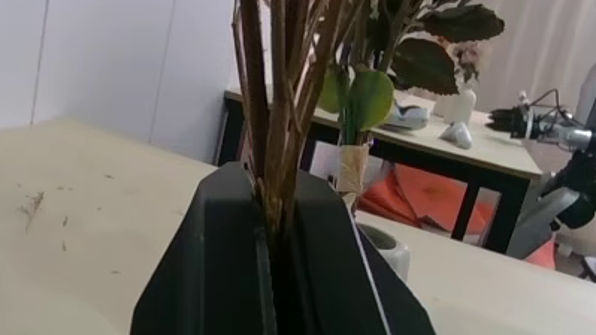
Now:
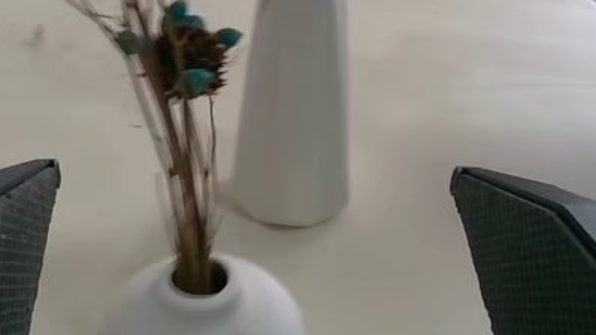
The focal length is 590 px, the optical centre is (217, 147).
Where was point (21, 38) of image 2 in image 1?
[17, 201]
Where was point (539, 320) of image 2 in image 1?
on the gripper
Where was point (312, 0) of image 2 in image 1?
hidden
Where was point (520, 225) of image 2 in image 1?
on the gripper
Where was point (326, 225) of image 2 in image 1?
out of view
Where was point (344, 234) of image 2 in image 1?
out of view
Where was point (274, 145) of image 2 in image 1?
out of view
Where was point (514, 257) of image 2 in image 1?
on the gripper
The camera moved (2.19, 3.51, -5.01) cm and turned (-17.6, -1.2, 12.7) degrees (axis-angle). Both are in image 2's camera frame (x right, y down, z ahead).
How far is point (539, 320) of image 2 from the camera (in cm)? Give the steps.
Same point in image 1: it moves with the camera, so can't triangulate
Depth by eye ≈ 7.8 cm
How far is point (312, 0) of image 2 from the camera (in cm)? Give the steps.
Same point in image 1: hidden, so can't triangulate
Depth by eye ≈ 29.7 cm
